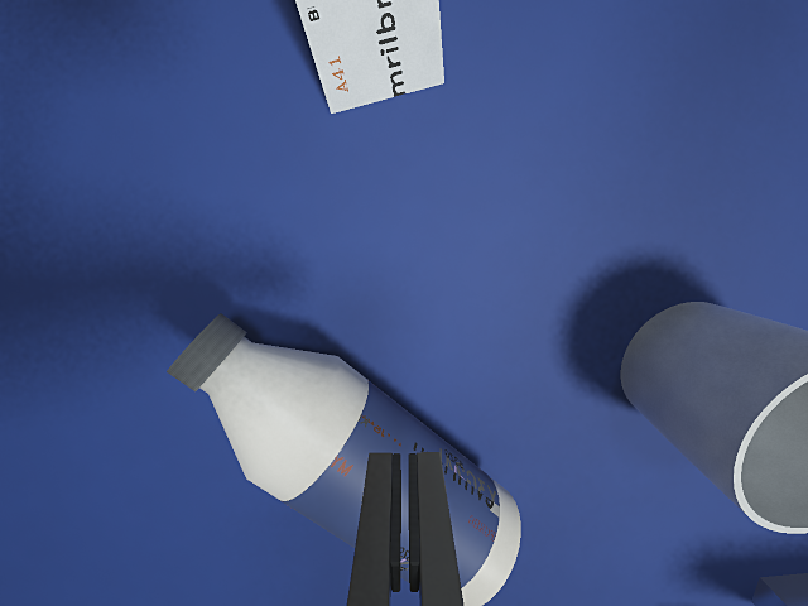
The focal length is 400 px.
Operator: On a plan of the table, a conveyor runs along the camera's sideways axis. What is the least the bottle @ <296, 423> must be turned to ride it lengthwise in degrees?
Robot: 43 degrees
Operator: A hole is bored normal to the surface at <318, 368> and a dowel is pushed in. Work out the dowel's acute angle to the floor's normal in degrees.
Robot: 80 degrees
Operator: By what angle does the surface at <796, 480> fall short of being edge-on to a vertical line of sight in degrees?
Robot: 2 degrees
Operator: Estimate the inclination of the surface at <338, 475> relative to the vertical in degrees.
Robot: 75 degrees
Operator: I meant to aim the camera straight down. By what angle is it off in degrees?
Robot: 18 degrees
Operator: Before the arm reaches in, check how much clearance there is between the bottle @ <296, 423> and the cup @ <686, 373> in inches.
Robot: 3.1in
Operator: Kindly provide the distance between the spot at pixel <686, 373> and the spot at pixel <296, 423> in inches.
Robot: 6.5in
